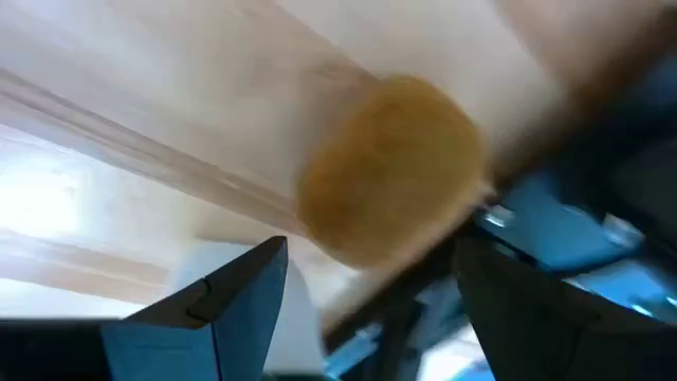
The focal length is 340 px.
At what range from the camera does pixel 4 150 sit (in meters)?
0.124

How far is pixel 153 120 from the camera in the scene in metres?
0.126

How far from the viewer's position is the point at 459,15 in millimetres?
120

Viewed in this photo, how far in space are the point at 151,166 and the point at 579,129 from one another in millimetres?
193

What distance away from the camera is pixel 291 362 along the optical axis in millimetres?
126

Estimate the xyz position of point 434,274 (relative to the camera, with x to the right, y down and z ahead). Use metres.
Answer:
(0.052, 0.045, 0.189)

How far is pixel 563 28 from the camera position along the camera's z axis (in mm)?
129

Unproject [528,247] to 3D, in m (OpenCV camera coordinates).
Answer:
(0.096, 0.028, 0.173)

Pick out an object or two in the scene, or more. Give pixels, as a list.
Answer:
- kiwi (389,168)

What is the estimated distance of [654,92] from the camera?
0.443ft

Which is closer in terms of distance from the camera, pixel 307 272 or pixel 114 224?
pixel 114 224

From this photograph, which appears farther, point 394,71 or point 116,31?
point 394,71

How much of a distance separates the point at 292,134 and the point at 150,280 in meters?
0.116

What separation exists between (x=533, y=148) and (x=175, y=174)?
16.5 cm

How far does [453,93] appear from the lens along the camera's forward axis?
0.140 metres

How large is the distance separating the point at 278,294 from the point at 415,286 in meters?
0.120

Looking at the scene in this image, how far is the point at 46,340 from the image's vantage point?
3.5 cm

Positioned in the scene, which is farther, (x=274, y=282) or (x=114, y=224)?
(x=114, y=224)
